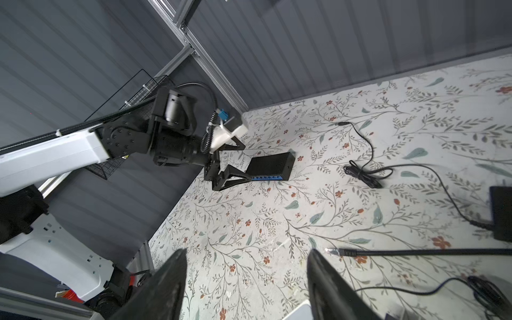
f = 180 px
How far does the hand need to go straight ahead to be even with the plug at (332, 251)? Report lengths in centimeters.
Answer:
~12.6 cm.
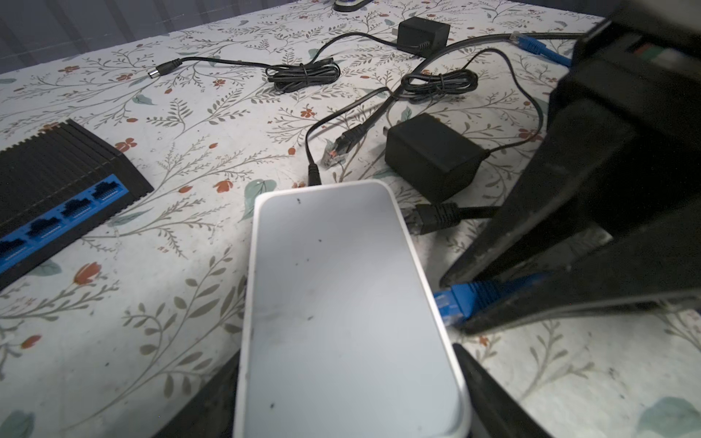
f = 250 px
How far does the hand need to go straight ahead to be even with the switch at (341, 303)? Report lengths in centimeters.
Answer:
~0.6 cm.
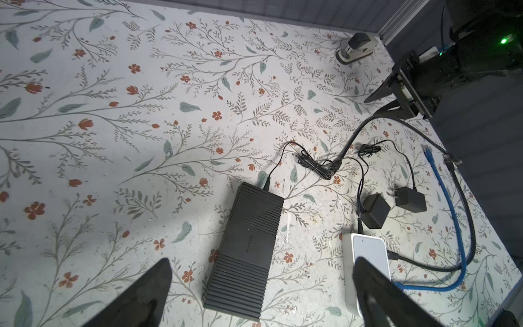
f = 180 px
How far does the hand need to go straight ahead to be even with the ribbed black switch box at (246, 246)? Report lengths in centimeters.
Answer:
~10.1 cm.
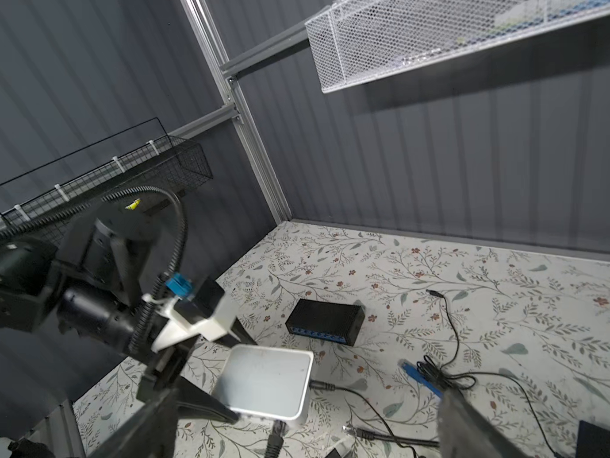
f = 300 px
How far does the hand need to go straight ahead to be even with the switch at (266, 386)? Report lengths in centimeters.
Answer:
~15.6 cm.
